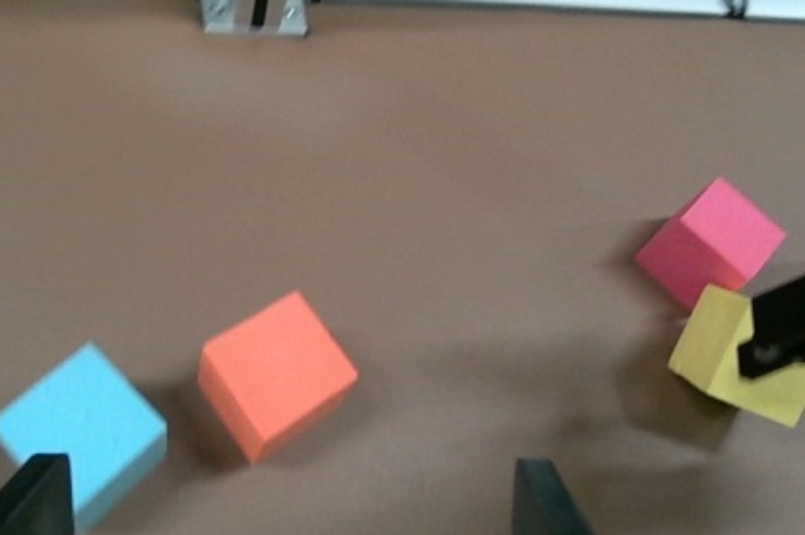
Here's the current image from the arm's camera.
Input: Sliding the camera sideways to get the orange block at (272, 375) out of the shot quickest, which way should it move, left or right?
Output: Right
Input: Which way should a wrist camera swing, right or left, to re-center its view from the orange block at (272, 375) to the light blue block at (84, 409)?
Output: Left
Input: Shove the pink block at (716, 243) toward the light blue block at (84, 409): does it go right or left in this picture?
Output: Left
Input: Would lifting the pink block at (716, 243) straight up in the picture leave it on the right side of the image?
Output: Yes
